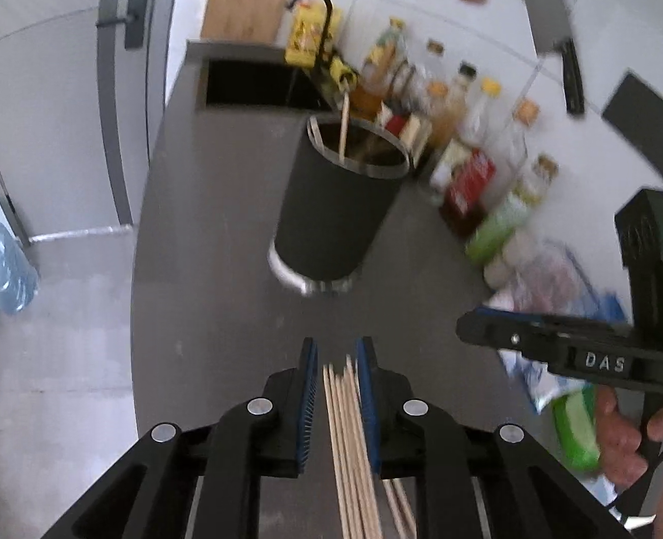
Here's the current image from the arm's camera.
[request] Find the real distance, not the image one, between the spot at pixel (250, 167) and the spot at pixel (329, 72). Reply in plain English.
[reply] Around 673 millimeters.
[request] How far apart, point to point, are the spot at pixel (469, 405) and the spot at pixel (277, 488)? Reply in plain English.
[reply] Close to 228 millimeters.
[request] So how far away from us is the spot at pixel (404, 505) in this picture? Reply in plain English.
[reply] 226 millimeters.
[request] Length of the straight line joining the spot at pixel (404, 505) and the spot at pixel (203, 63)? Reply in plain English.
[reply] Around 1078 millimeters, point to point.
